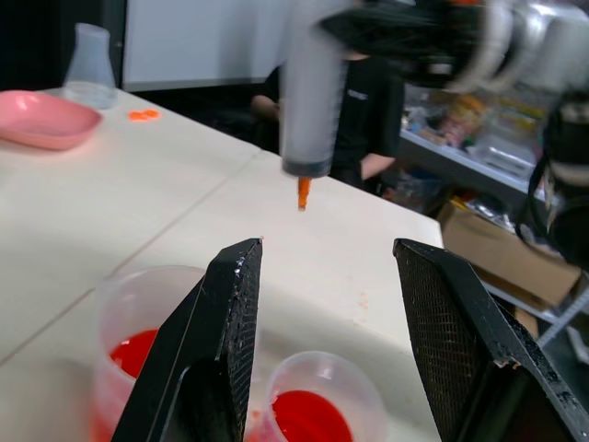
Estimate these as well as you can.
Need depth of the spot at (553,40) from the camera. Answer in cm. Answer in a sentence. The camera's distance to the spot at (553,40) comes out to 21.3 centimeters.
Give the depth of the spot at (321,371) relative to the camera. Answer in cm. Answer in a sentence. The depth of the spot at (321,371) is 26.3 centimeters.
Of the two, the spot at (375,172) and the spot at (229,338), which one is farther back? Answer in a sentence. From the camera's viewpoint, the farther of the spot at (375,172) and the spot at (229,338) is the spot at (375,172).
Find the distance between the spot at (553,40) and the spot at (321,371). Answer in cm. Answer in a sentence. The straight-line distance between the spot at (553,40) and the spot at (321,371) is 25.9 centimeters.
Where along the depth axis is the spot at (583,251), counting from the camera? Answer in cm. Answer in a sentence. From where the picture was taken, the spot at (583,251) is about 27.4 centimeters away.
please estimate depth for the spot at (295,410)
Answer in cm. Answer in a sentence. The camera sees the spot at (295,410) at a depth of 25.5 centimeters.
